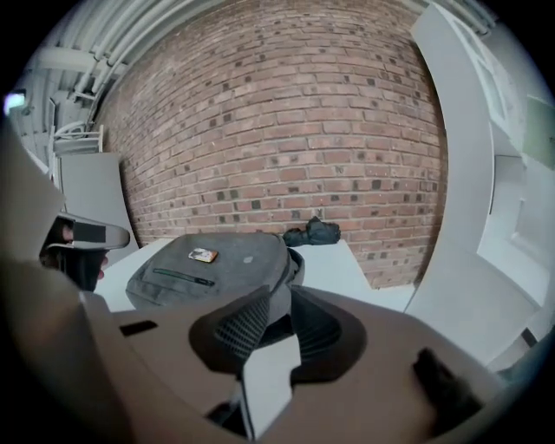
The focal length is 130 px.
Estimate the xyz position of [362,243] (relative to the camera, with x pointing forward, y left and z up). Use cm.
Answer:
(56.8, -39.2, -10.1)

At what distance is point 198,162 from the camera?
0.56m

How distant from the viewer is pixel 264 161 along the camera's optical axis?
0.52 meters

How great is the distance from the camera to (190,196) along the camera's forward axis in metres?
0.63

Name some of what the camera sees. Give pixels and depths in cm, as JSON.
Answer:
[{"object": "backpack", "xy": [217, 261], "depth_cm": 28.7}]

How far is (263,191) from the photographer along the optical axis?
0.56 metres

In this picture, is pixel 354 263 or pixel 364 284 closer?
pixel 364 284

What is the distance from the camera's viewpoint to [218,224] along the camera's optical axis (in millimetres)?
654

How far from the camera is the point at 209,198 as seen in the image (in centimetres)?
61.5

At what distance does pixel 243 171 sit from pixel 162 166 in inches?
21.95

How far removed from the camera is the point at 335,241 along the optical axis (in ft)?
1.64

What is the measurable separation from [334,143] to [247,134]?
36.2 centimetres

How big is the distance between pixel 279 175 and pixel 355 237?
17.44 inches

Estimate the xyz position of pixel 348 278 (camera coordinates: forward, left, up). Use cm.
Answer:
(33.0, -19.1, -16.0)

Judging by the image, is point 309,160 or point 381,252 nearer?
point 309,160

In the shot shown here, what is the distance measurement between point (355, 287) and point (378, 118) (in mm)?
647

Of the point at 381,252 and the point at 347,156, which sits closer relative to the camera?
the point at 347,156

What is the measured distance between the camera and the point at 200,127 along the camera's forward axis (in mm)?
501
